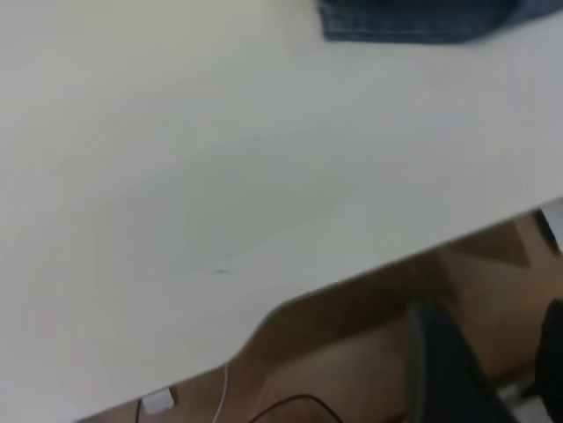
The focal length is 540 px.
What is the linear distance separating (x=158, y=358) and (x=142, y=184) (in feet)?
0.429

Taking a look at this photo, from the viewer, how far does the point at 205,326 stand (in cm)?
39.8

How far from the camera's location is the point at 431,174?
40.8 centimetres

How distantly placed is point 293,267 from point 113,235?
0.451 feet

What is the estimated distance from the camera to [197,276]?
40.2 centimetres

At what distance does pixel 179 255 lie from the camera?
15.93 inches

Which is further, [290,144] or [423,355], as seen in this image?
[290,144]

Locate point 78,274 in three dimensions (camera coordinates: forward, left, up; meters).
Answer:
(0.407, 0.156, -0.042)

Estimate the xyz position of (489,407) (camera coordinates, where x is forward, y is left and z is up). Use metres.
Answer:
(0.085, -0.032, -0.030)

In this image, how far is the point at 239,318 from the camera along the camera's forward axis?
0.398m

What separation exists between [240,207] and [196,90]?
107 millimetres

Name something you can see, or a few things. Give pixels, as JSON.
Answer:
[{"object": "cable", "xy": [302, 397]}]

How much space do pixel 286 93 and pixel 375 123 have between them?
2.97 inches

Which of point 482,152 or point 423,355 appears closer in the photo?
point 423,355

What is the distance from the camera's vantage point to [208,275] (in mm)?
402

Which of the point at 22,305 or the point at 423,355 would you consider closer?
the point at 423,355

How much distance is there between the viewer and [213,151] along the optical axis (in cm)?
42.6

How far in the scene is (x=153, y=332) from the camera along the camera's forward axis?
0.400 m
